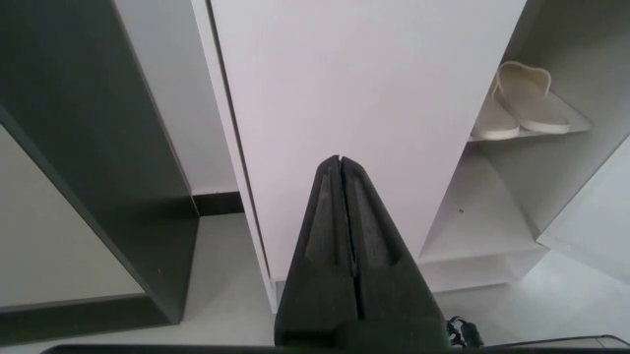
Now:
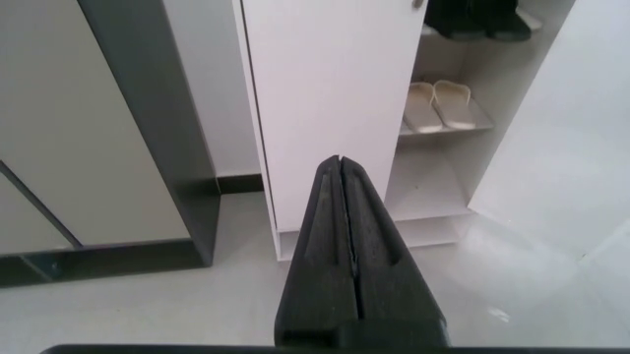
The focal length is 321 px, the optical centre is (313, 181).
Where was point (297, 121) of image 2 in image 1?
[303, 123]
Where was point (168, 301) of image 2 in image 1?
out of view
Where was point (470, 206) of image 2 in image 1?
[540, 240]
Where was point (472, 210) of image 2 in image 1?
[543, 245]
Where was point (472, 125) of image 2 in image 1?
[566, 127]
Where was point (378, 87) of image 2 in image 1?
[447, 62]
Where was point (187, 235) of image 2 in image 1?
[141, 288]
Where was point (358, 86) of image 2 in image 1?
[414, 60]
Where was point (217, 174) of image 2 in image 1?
[192, 191]
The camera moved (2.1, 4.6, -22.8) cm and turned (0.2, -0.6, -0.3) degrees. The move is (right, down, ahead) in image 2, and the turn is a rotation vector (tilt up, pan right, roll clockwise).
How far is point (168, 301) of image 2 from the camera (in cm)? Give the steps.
In image 1: out of view, so can't triangulate
Estimated depth ≈ 80.0 cm
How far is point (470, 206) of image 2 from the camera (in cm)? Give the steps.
In image 1: (540, 240)
Lens distortion: small
With the camera's turn undone = (540, 240) rotated by (-0.2, 0.6, 0.3) degrees = (545, 243)
Disparity in x = 545 - 470 = 75 px
Pixels from centre = 545 - 313 = 232 px
Depth = (focal length · move right - pixels from centre · move ahead) / disparity = (321 · 2.1 - 232 · (-22.8)) / 75 = (674.1 - (-5289.6)) / 75 = 5963.7 / 75 = 79.5 cm
